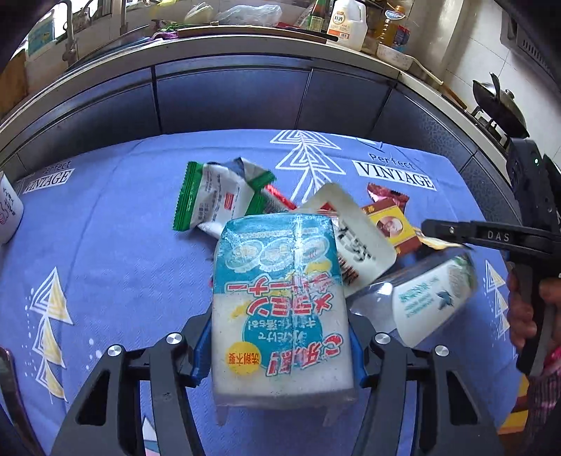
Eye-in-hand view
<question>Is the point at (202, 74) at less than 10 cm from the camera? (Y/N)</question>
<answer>N.</answer>
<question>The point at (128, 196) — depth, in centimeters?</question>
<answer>19.6 cm.</answer>
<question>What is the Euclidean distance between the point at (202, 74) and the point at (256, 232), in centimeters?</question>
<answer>42.4 cm.</answer>
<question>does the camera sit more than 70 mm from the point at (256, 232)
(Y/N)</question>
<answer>Y.</answer>
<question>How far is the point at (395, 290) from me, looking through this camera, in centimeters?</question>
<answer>12.1 cm.</answer>
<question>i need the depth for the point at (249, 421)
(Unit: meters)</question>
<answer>0.115 m.</answer>
